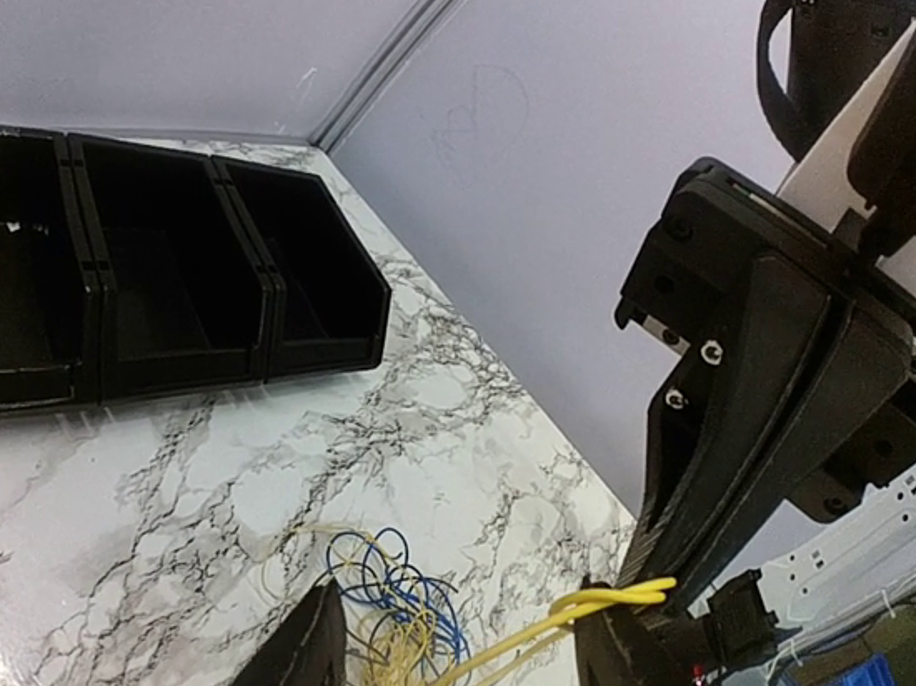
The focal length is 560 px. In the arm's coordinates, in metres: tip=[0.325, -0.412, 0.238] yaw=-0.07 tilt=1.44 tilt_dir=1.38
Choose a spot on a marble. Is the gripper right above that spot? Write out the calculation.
Marble: at (114, 556)
Spot straight below the gripper: below the image
Offset right in the image ≈ -0.046 m
Offset up in the image ≈ 0.081 m
Image right, in the arm's axes = (cos(yaw), sin(yaw)) = (cos(-0.07), sin(-0.07)) = (0.998, -0.070)
Image up, in the arm's axes = (-sin(yaw), cos(yaw)) = (0.070, 0.998)
Move = offset right * image right + offset up * image up = -0.046 * (0.998, -0.070) + 0.081 * (0.070, 0.998) = (-0.040, 0.084) m
Target = tip + move = (0.325, -0.412) + (-0.040, 0.084) = (0.285, -0.328) m
Distance to move = sqrt((-0.040)^2 + 0.084^2) = 0.093 m
Lined up (within 0.02 m)? 0.093 >= 0.02, so no
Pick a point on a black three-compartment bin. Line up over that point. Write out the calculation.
Black three-compartment bin: at (90, 270)
Spot straight below the gripper: below the image
Offset right in the image ≈ -0.130 m
Offset up in the image ≈ 0.177 m
Image right, in the arm's axes = (cos(yaw), sin(yaw)) = (cos(-0.07), sin(-0.07)) = (0.998, -0.070)
Image up, in the arm's axes = (-sin(yaw), cos(yaw)) = (0.070, 0.998)
Move = offset right * image right + offset up * image up = -0.130 * (0.998, -0.070) + 0.177 * (0.070, 0.998) = (-0.117, 0.186) m
Target = tip + move = (0.325, -0.412) + (-0.117, 0.186) = (0.208, -0.226) m
Distance to move = sqrt((-0.117)^2 + 0.186^2) = 0.220 m
Lined up before the move (within 0.02 m)? 0.220 >= 0.02, so no
